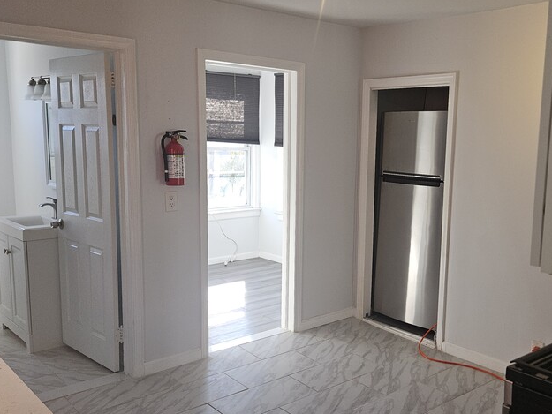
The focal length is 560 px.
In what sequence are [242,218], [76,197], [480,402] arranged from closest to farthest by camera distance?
[480,402] → [76,197] → [242,218]

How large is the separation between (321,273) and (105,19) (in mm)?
2480

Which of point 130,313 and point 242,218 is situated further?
point 242,218

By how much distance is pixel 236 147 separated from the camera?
7165 mm

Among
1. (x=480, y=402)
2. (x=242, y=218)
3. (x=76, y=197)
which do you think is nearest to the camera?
(x=480, y=402)

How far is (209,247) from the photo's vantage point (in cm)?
695

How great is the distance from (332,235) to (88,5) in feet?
8.09

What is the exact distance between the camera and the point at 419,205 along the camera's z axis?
4.38m

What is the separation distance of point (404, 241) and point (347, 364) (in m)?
1.15

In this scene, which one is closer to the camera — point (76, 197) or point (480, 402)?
point (480, 402)

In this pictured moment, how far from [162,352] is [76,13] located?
2155 millimetres

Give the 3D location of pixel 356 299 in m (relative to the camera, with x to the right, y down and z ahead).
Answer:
(0.71, 0.82, 4.92)

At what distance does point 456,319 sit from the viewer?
13.3ft

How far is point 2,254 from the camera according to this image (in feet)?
15.0

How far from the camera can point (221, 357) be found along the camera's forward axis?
408 centimetres

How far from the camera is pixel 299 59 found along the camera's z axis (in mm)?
4297

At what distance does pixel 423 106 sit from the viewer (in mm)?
4526

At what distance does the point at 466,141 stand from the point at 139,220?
228 cm

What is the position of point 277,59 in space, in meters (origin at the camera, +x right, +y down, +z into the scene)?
(0.02, -1.07, 4.16)

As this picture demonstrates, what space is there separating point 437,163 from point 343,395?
187 cm

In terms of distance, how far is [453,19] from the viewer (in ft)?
12.9

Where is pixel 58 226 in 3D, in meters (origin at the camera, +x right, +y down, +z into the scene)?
(-1.54, 0.14, 4.19)

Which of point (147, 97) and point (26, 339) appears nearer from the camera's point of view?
point (147, 97)
